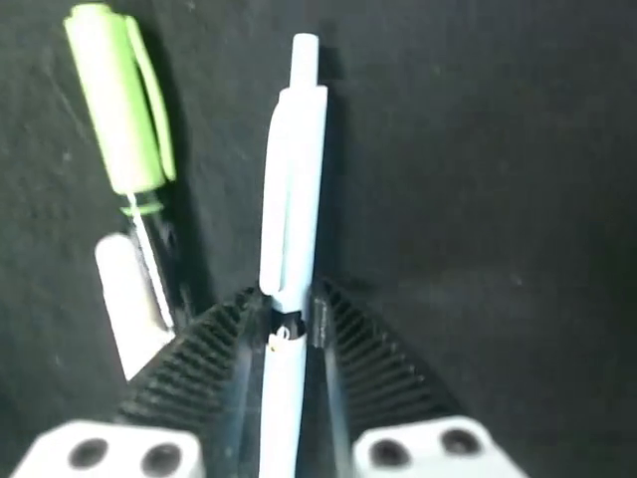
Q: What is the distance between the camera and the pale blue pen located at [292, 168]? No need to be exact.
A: Around 113 mm.
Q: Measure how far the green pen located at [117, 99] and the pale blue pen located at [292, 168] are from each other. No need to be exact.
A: Roughly 46 mm in a straight line.
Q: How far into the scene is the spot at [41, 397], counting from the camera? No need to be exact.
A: Estimated at 155 mm.
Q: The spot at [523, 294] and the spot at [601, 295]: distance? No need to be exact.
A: Roughly 22 mm.
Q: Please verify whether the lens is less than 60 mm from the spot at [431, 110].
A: No
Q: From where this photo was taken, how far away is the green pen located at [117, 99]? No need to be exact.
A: The camera is 111 mm from the green pen located at [117, 99].
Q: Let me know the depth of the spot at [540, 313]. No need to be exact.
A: 131 mm.
